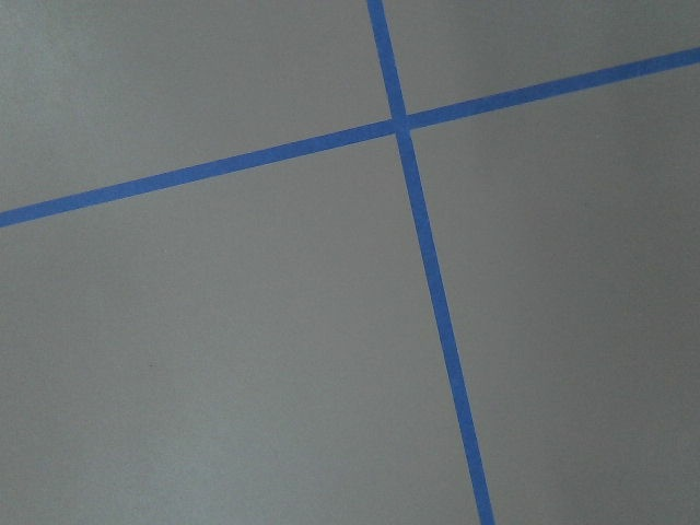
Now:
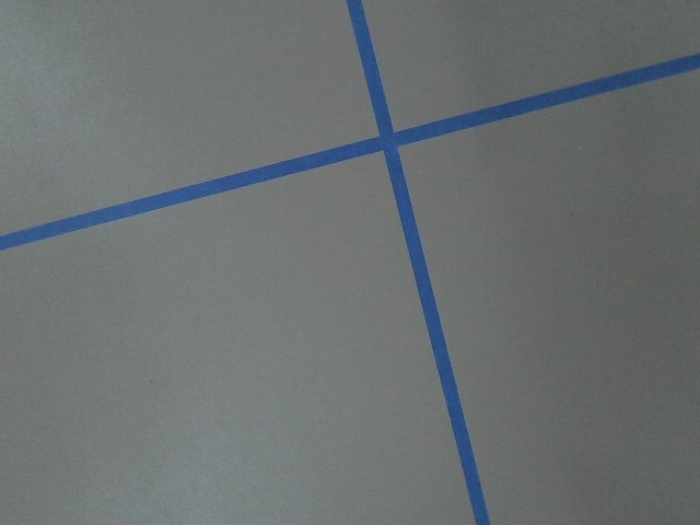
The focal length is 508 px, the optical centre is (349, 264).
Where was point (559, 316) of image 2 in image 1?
[569, 308]
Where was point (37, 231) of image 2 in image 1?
[35, 209]
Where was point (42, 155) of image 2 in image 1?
[41, 131]
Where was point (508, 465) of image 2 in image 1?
[513, 458]
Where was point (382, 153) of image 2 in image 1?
[394, 136]
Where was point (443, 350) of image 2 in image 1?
[451, 340]
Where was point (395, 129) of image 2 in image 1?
[408, 112]
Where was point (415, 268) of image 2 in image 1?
[424, 256]
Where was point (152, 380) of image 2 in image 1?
[152, 364]
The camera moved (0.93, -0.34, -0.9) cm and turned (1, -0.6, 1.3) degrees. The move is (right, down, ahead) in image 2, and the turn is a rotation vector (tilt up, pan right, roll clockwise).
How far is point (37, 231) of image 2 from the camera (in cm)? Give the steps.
In image 1: (35, 209)
Lens distortion: small
Corrected for the turn = (35, 209) rotated by (-1, 0.6, -1.3) degrees = (42, 225)
Shift in y = 225 - 231 = -6 px, too small to triangulate
Depth ≈ 36.7 cm
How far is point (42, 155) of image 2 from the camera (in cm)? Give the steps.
In image 1: (41, 131)
Lens distortion: small
Corrected for the turn = (41, 131) rotated by (-1, 0.6, -1.3) degrees = (47, 148)
Shift in y = 148 - 155 = -7 px, too small to triangulate
Depth ≈ 36.3 cm
